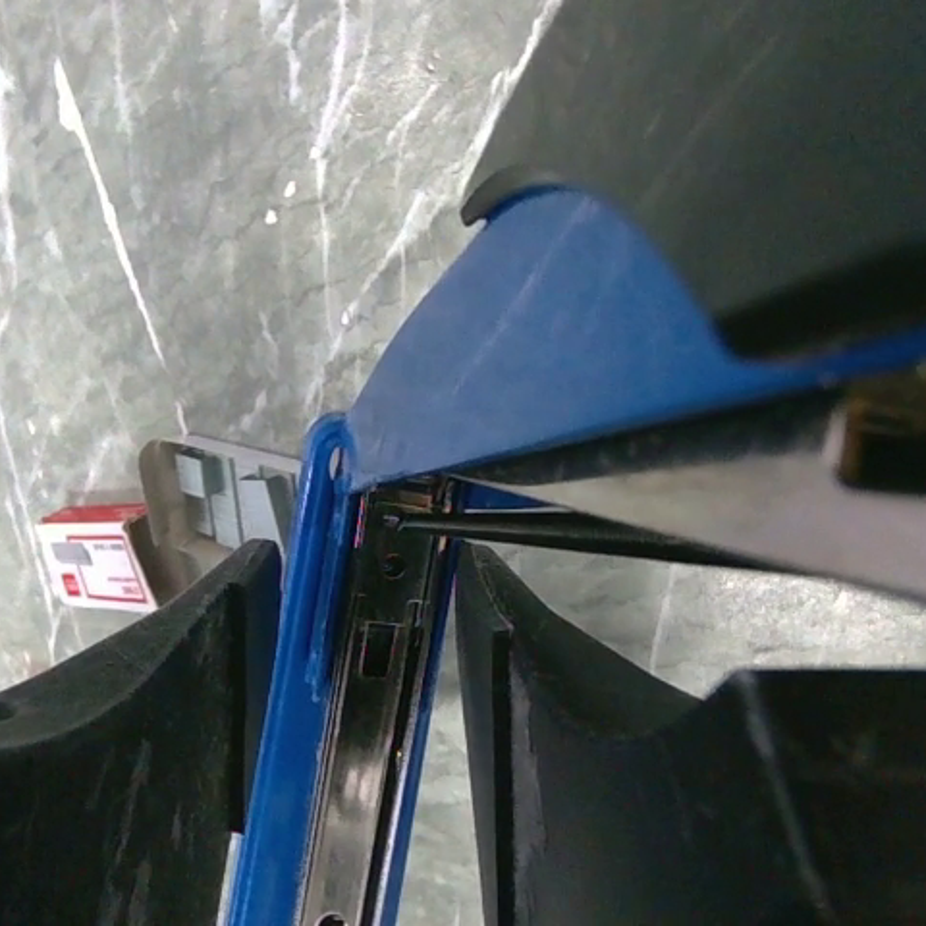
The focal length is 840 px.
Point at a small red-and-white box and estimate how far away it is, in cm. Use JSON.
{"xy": [97, 577], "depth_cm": 32.2}
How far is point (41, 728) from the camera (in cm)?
6.9
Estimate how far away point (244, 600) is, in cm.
12.4
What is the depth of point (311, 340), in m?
0.24
